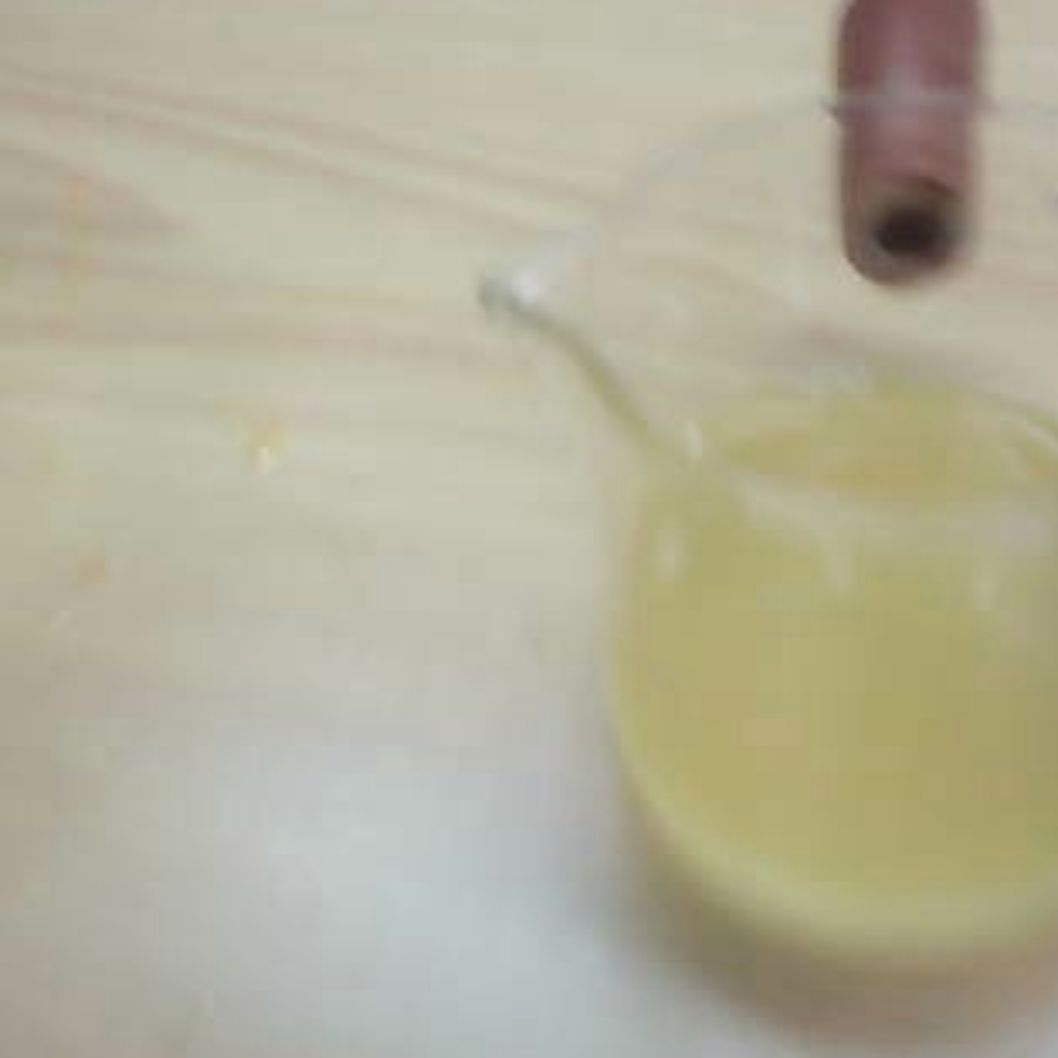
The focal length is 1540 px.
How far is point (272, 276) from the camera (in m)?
0.232
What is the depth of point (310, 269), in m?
0.232
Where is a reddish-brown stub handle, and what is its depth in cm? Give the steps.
Pixel: (913, 22)
Edge pixels: (842, 122), (971, 122)
Apparent size = 971 - 842 = 129 px
Physical size ≈ 1.5 cm
Depth = focal length × physical size / apparent size = 1540 × 1.5 / 129 = 17.9 cm
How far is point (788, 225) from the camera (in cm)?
23.2
